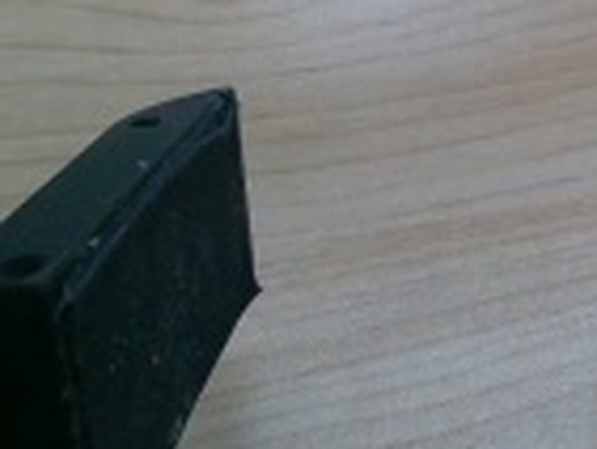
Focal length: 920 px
Compute the depth of point (112,201) in camera coordinates. Use mm.
About 78 mm
Give me the range from the camera to point (209,52). Use mm.
About 148 mm
Along the viewing direction, how far away is point (35,281)? Use mm.
About 68 mm
Please give distance of point (201,184) from point (192,23). Use mm.
About 69 mm
Depth to point (273,429), please. Use mm.
About 117 mm
Which lies at a shorter distance from the camera: point (561,252) or point (201,184)?
Point (201,184)
Could you estimate how far point (192,23) is from the camera? Use mm.
About 152 mm
Compute the norm of the vector from point (273,429) to point (209,52). Use mm.
About 61 mm
